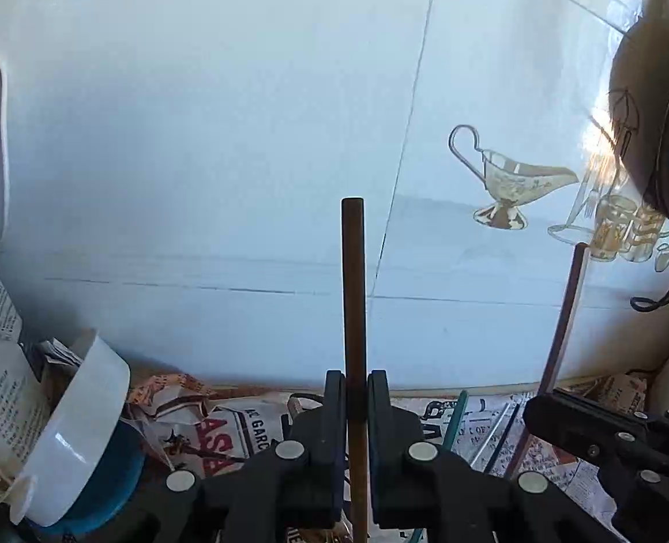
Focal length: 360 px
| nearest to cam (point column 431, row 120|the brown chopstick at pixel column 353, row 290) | the brown chopstick at pixel column 353, row 290 |
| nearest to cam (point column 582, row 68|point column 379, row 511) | point column 379, row 511 |
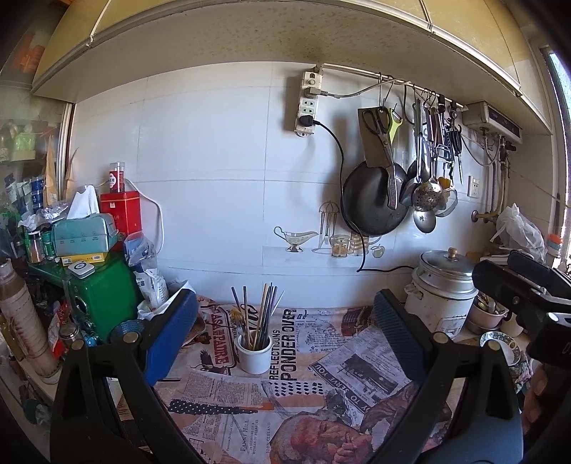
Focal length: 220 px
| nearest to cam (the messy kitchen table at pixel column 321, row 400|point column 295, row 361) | the messy kitchen table at pixel column 321, row 400 |
